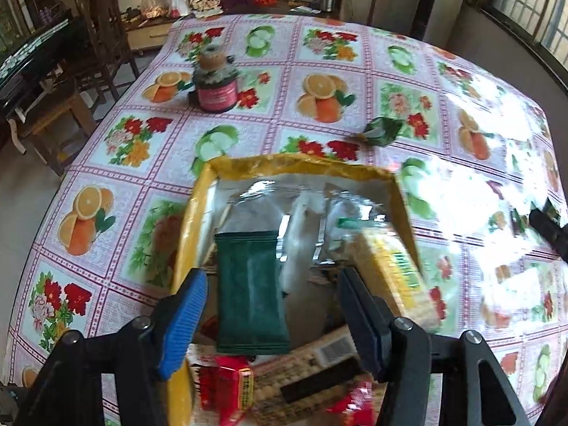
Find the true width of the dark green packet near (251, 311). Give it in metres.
Something like 0.045m.

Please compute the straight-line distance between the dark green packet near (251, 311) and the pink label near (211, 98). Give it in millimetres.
roughly 253mm

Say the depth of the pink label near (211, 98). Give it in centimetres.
Looks like 29.5cm.

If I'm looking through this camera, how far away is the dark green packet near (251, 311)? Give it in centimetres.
Roughly 16.7cm.

